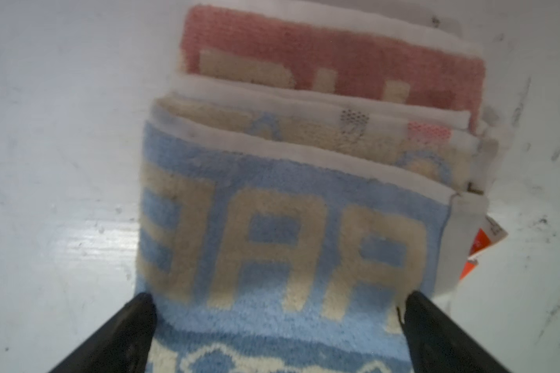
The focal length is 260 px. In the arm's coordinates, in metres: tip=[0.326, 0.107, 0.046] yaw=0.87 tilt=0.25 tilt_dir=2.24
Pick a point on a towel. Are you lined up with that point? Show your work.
Towel: at (254, 38)
Going straight down, the gripper lands at: (281, 305)
Error right in the image: about -0.010 m
Error up in the image: about 0.087 m
Image right, in the arm's axes = (cos(yaw), sin(yaw)) = (cos(0.87), sin(0.87)) = (0.645, 0.764)
Image up, in the arm's axes = (-sin(yaw), cos(yaw)) = (-0.764, 0.645)
Move = error right * image right + error up * image up = -0.010 * (0.645, 0.764) + 0.087 * (-0.764, 0.645) = (-0.073, 0.048) m
New position = tip + move = (0.326, 0.107) + (-0.073, 0.048) = (0.253, 0.155) m
Distance to move = sqrt((-0.073)^2 + 0.048^2) = 0.087 m
Lined up (within 0.02 m)? 0.087 >= 0.02, so no
